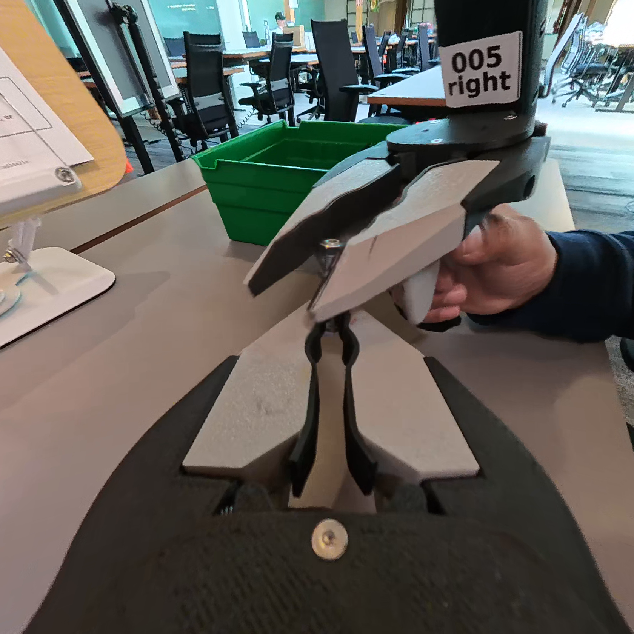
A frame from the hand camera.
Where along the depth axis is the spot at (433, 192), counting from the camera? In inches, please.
About 4.5 in.
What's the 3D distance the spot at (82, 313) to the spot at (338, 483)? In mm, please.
About 301 mm.
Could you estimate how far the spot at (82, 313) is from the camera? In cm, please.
About 31.8 cm.
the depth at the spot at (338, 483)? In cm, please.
About 17.8 cm.
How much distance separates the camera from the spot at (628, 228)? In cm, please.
About 187.5 cm.
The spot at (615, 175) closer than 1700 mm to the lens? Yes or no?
No.
